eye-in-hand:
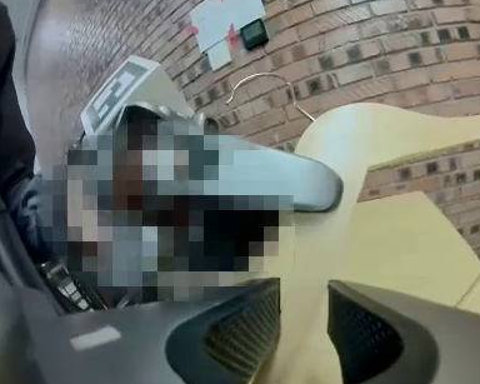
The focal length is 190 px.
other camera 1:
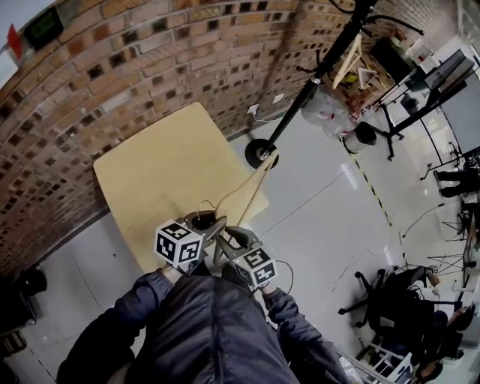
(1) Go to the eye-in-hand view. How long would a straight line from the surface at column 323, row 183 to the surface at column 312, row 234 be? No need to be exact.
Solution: 33 mm
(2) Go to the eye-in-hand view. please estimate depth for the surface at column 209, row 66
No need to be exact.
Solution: 667 mm
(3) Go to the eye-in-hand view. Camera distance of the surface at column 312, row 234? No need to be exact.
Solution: 106 mm
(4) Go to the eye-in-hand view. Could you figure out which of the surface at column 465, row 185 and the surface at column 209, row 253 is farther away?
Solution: the surface at column 465, row 185
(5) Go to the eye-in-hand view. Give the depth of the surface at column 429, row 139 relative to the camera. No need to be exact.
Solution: 76 mm
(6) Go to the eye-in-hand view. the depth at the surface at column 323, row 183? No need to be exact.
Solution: 95 mm
